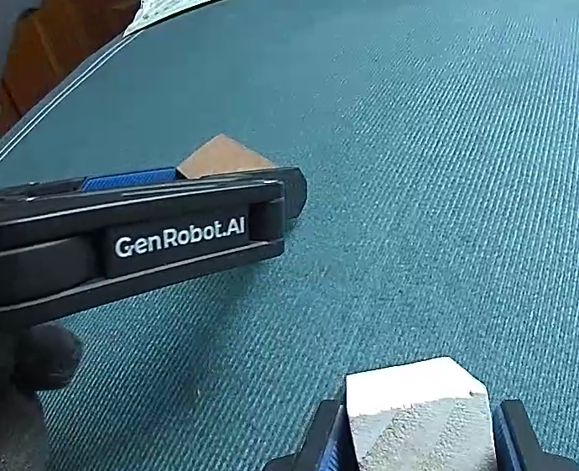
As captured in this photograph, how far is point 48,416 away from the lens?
172 millimetres

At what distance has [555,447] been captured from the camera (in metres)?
0.107

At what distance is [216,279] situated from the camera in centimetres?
19.3

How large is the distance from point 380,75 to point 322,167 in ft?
0.267

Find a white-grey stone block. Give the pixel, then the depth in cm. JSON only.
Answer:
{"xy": [424, 470], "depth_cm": 9.9}

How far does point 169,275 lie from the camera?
4.29 inches

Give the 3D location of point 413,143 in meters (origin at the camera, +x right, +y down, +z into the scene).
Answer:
(0.052, -0.040, 0.216)

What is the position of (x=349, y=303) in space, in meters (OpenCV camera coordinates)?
(0.019, 0.022, 0.163)

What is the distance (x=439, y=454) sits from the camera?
0.100m

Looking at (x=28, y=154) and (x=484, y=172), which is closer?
(x=484, y=172)

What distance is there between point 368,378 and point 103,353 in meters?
0.113

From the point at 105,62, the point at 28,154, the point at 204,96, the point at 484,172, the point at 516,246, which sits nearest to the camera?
the point at 516,246

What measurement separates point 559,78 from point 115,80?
1.128 feet

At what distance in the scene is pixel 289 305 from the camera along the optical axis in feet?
0.563

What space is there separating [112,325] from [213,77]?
202 millimetres

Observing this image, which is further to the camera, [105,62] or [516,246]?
[105,62]

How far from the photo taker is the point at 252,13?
42.6 centimetres

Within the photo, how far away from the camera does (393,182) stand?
200mm
